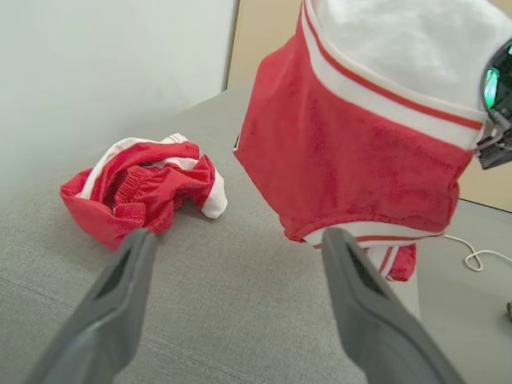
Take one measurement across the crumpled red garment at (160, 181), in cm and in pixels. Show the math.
True span ~ 17.3 cm
Endpoints: (68, 210), (214, 165)
Span in pixels = sqrt((214 - 68)**2 + (210 - 165)**2) = 153 px
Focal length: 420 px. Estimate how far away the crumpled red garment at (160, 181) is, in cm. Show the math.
Distance = focal length * true span / span in pixels = 420 * 17.3 / 153 = 47.5 cm
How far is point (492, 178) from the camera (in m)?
1.535
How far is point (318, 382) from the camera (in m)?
0.369
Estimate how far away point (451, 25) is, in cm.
19.0
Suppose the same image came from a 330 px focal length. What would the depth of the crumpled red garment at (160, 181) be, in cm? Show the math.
Distance = focal length * true span / span in pixels = 330 * 17.3 / 153 = 37.3 cm
